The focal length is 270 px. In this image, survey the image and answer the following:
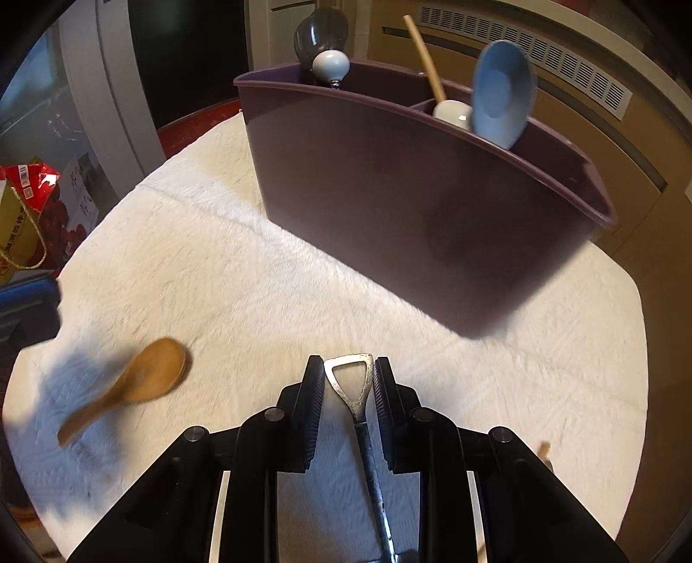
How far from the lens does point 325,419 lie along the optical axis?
12.1cm

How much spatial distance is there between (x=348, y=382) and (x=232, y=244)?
12.1 cm

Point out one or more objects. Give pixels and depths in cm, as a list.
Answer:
- metal shovel spoon [353, 390]: 12.6 cm
- wooden spoon [130, 386]: 11.3 cm
- purple utensil holder [411, 208]: 10.4 cm

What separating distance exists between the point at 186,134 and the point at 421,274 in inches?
77.38

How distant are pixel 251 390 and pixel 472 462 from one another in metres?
0.108

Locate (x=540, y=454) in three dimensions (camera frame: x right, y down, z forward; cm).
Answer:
(11.6, 9.6, 10.6)

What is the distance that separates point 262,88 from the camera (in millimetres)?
93

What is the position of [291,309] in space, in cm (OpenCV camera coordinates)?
(-3.2, 0.9, 15.0)

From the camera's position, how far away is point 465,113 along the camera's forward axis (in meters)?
0.102

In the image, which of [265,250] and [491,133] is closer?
[491,133]

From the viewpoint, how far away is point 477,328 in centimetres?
13.5

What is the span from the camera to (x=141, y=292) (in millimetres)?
150

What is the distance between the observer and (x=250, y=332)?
0.464 ft

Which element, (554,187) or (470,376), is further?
(470,376)

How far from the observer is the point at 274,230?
180 mm

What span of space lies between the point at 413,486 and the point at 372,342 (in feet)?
0.266

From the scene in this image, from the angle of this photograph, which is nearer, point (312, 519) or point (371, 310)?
point (312, 519)

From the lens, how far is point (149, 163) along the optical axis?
23.30 inches
